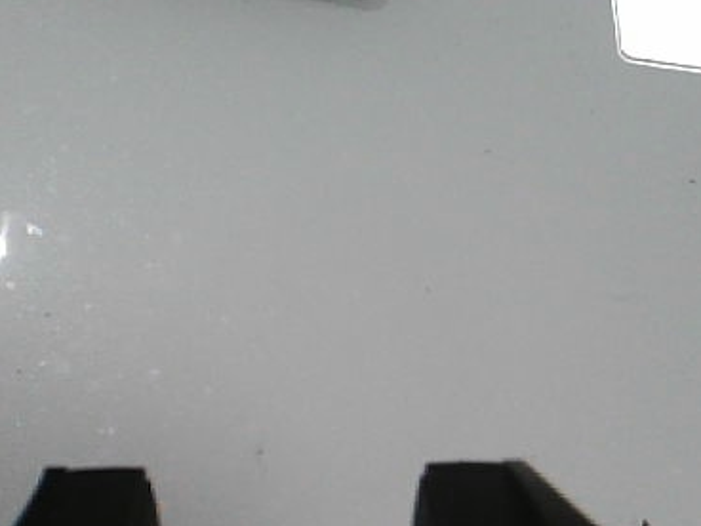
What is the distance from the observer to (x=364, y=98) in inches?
18.10

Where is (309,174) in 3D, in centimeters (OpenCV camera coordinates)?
(-1.9, -4.1, 43.1)

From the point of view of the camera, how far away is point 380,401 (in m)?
0.379

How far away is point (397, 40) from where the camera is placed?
1.584 feet

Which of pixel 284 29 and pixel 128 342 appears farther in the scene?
pixel 284 29

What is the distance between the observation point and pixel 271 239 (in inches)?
16.13

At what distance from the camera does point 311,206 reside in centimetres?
42.2

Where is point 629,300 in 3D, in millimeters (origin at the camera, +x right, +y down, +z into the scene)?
(121, 16, 424)

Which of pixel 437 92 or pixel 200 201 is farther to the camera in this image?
pixel 437 92

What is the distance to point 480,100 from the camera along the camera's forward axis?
0.471 metres

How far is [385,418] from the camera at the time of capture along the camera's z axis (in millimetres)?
375

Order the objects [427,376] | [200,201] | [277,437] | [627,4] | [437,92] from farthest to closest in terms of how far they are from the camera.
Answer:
1. [627,4]
2. [437,92]
3. [200,201]
4. [427,376]
5. [277,437]

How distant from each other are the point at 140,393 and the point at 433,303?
0.428 feet

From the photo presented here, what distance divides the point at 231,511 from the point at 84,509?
255mm

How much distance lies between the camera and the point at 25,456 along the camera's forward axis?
342 mm

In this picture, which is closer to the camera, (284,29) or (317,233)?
(317,233)

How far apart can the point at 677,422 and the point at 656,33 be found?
0.724 feet

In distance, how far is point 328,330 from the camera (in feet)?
1.283

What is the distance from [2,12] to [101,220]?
13.1 cm

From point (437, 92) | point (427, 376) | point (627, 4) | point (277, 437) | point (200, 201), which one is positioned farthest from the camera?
point (627, 4)

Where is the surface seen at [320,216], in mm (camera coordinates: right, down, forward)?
(-13, -21, 420)

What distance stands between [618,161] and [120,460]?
273 millimetres
